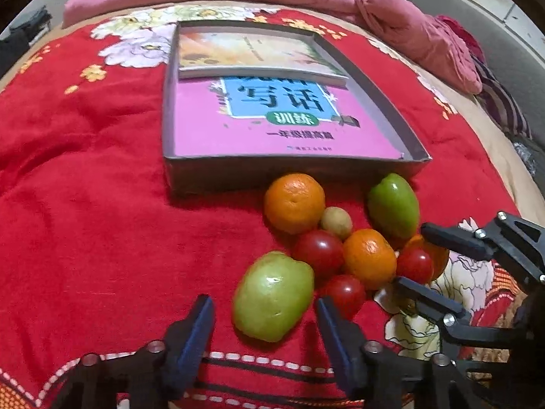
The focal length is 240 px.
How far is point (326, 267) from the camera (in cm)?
14.0
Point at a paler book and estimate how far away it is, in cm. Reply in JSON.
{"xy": [249, 55], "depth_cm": 22.2}
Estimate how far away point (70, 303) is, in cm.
10.1
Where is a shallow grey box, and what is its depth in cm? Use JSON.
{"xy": [234, 174], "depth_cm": 14.0}
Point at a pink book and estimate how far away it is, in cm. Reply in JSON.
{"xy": [272, 126], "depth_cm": 18.6}
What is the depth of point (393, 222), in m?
0.166
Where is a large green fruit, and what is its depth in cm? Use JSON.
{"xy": [272, 301], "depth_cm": 11.0}
